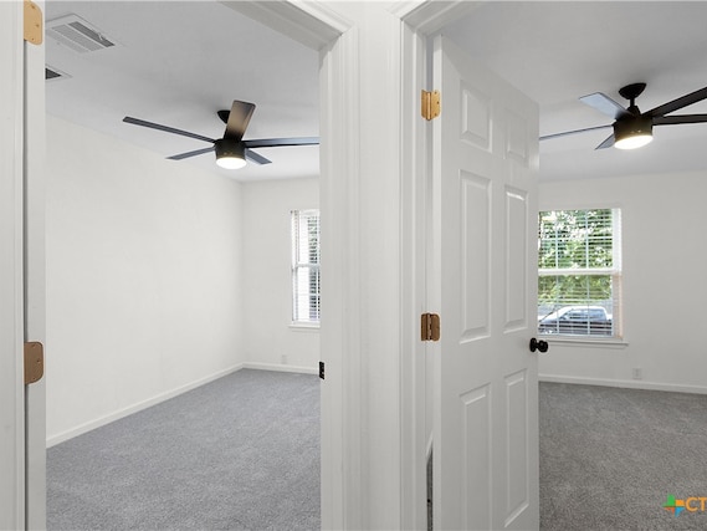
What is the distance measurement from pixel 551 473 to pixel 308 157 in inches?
136

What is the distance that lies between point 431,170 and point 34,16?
3.70ft

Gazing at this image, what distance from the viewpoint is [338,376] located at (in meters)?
1.50

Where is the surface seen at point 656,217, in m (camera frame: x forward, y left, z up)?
(4.68, -3.29, 0.53)

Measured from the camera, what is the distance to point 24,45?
864mm

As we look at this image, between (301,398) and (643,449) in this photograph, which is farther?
(301,398)

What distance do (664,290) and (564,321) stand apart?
3.49ft

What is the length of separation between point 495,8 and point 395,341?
156 centimetres

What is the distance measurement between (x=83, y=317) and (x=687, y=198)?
19.3 feet

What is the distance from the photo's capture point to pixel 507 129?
1.78 metres

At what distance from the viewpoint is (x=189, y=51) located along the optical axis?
2.40 metres

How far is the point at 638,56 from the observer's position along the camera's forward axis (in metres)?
2.33

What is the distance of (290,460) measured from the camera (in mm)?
2969

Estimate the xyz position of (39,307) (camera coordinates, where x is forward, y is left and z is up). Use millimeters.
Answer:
(886, 608, -82)

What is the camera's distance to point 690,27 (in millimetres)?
2056

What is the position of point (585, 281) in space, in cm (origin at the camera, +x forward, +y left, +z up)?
(504, -270, -19)

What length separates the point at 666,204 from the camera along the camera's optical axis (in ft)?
15.2

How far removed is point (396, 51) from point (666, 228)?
454 cm

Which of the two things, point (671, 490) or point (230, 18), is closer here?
point (230, 18)

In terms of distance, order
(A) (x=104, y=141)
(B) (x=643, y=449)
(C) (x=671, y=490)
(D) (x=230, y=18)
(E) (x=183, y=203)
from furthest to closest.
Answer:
(E) (x=183, y=203) → (A) (x=104, y=141) → (B) (x=643, y=449) → (C) (x=671, y=490) → (D) (x=230, y=18)

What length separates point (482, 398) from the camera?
1.66m

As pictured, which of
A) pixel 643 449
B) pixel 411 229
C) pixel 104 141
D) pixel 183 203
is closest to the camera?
pixel 411 229

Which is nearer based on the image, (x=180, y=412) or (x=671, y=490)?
(x=671, y=490)
